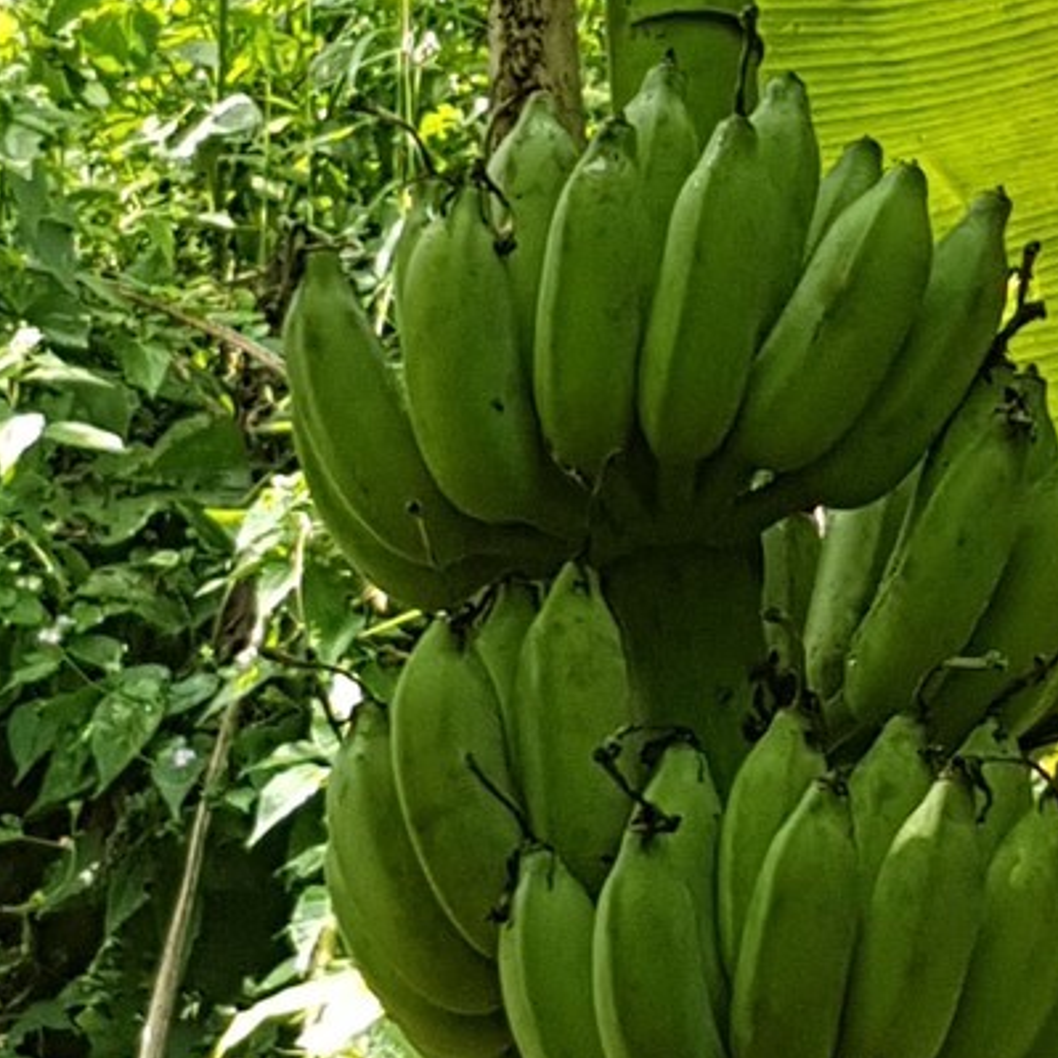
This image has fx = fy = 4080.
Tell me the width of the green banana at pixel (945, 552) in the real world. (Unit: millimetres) 35
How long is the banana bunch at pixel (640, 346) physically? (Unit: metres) 0.234
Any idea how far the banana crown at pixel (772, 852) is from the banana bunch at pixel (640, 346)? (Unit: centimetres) 17.7
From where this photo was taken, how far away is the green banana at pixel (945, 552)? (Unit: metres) 1.321
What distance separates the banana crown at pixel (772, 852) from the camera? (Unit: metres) 1.217
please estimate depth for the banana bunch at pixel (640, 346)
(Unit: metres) 1.289
